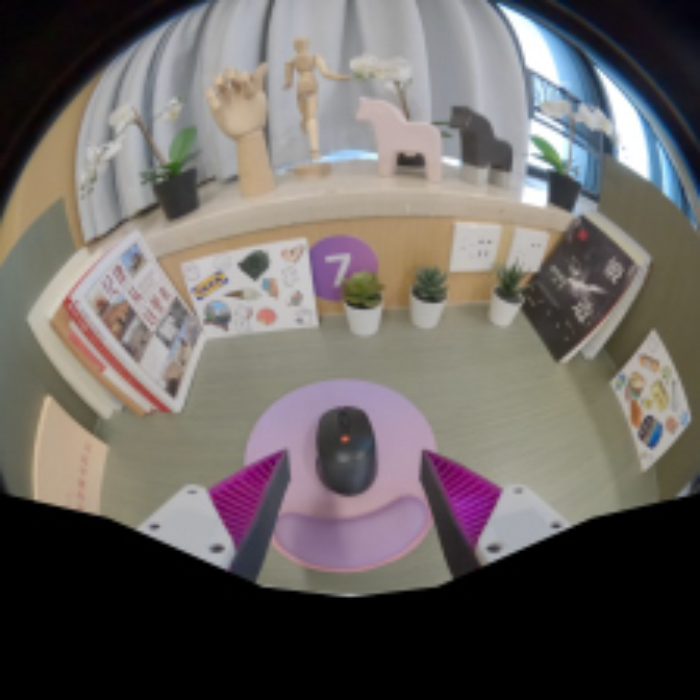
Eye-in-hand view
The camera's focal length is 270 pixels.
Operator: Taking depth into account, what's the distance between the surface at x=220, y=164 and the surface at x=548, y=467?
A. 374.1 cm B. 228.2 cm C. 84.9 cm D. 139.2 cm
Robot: C
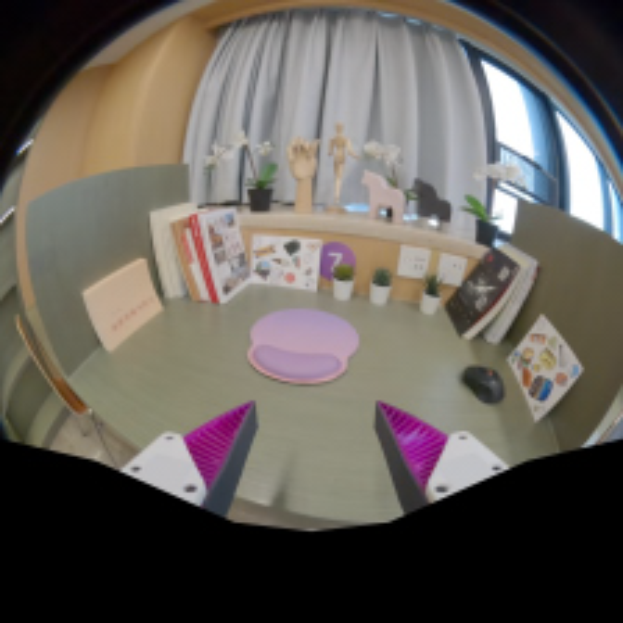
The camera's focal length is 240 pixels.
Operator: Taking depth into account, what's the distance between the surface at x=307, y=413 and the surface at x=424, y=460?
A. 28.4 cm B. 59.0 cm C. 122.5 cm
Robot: A
